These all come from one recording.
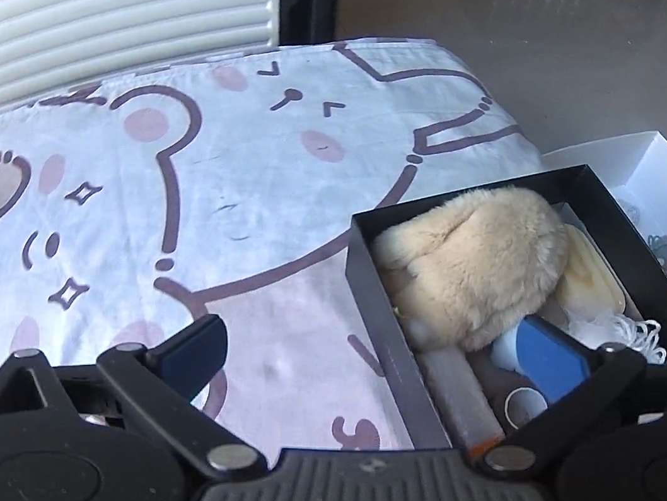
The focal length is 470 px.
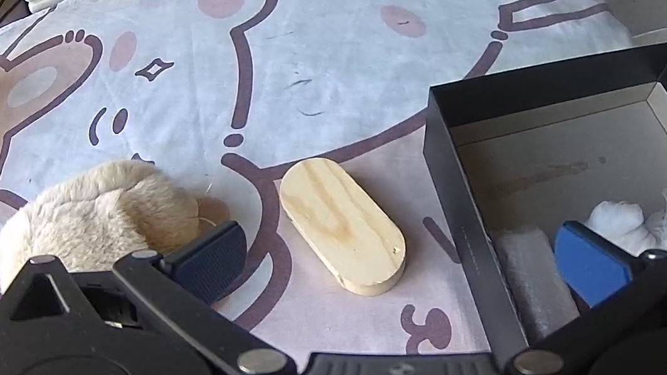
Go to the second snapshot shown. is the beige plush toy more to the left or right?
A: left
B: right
A
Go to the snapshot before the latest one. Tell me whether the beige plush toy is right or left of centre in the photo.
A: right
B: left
A
